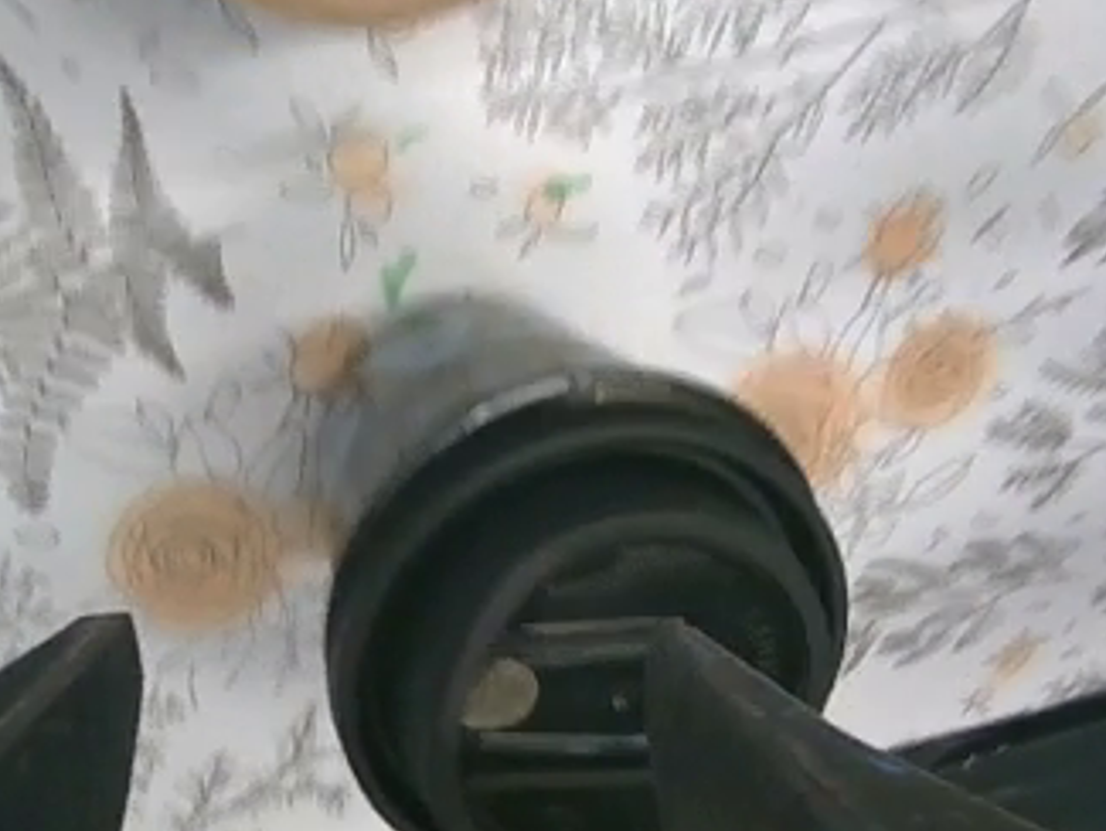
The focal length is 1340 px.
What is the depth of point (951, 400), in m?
0.34
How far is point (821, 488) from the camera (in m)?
0.34
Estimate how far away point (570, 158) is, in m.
0.29
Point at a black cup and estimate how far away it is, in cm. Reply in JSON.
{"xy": [542, 498], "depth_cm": 20.1}
